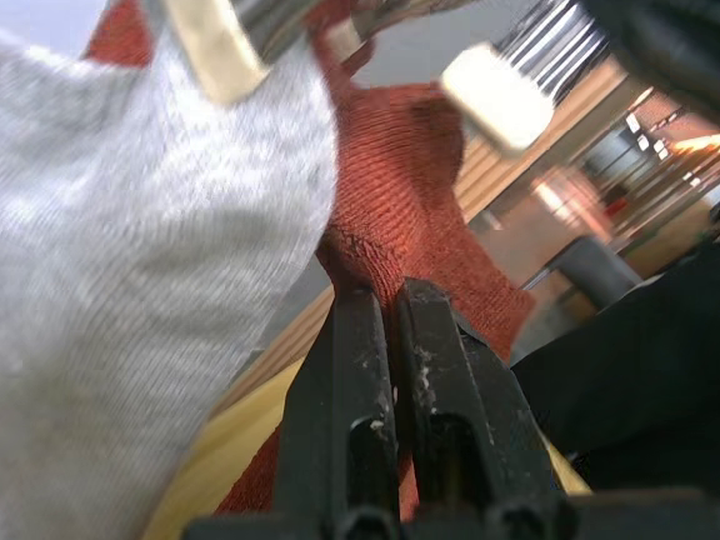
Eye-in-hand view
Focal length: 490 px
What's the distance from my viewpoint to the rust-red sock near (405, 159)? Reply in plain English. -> Seen from the camera, the rust-red sock near (405, 159) lies at a depth of 10.7 cm.
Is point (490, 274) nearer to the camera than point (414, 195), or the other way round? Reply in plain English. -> The nearer to the camera, of point (414, 195) and point (490, 274), is point (414, 195).
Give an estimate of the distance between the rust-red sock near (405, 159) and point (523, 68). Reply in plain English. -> The straight-line distance between the rust-red sock near (405, 159) and point (523, 68) is 2.9 cm.
